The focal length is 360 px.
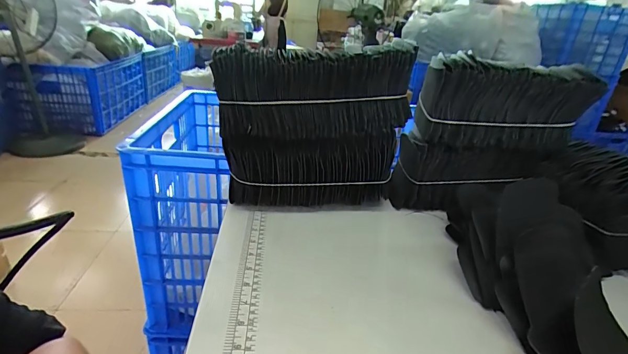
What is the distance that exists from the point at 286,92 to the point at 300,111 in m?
0.04

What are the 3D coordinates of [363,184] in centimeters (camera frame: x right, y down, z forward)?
(6.6, 0.9, 48.7)

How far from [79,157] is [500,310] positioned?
249.0 centimetres

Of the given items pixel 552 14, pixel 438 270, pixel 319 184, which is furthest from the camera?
pixel 552 14

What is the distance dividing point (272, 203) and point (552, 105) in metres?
0.38

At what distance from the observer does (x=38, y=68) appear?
2.25 metres

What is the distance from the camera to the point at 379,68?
453mm

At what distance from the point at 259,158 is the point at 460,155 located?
27.0 centimetres

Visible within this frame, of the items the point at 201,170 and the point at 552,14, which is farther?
the point at 552,14

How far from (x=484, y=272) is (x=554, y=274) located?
2.39 inches

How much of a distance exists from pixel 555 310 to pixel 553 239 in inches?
2.79

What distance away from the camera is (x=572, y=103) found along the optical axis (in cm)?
46.1

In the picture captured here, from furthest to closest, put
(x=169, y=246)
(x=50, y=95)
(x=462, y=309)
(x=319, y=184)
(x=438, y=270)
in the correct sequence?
(x=50, y=95) > (x=169, y=246) > (x=319, y=184) > (x=438, y=270) > (x=462, y=309)

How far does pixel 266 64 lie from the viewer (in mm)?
423

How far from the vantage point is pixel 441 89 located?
446mm

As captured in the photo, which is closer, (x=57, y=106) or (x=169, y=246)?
(x=169, y=246)

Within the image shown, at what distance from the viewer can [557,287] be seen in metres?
0.34

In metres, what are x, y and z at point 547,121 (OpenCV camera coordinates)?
(0.300, -0.072, 0.468)

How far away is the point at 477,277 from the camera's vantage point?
380 mm

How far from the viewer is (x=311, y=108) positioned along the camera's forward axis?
1.492 feet

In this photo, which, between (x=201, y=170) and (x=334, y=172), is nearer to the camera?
(x=334, y=172)

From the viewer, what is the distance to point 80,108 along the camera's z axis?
2.44 m

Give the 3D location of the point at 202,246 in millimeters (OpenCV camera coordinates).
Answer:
(-207, 129, 676)
